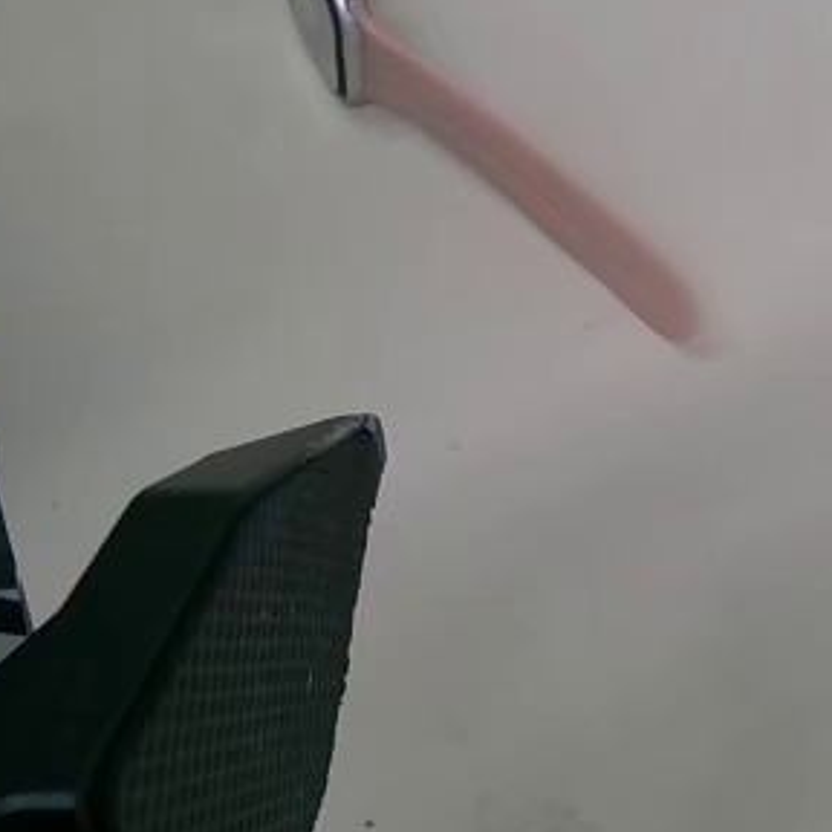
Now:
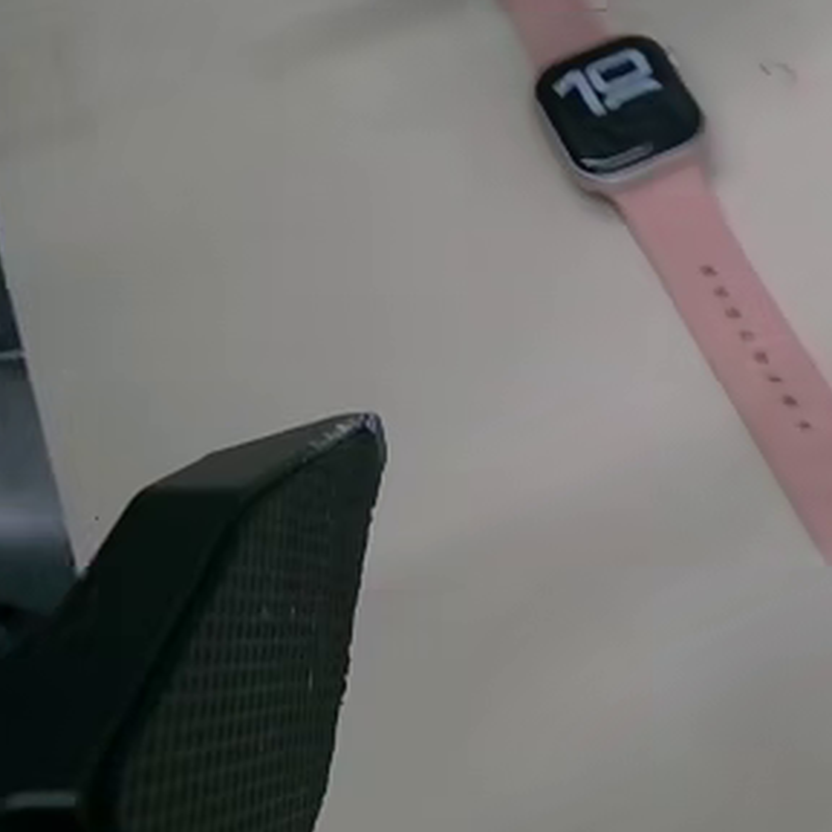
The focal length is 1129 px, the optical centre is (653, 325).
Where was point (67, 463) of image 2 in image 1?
out of view
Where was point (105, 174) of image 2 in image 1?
out of view
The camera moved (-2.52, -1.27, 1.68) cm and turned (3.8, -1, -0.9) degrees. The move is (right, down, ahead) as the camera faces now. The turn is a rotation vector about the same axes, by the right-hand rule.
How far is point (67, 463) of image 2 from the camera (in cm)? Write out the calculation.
In image 1: out of view, so can't triangulate
Depth ≈ 21.2 cm
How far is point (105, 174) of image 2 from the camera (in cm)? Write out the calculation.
In image 1: out of view, so can't triangulate
Depth ≈ 24.8 cm
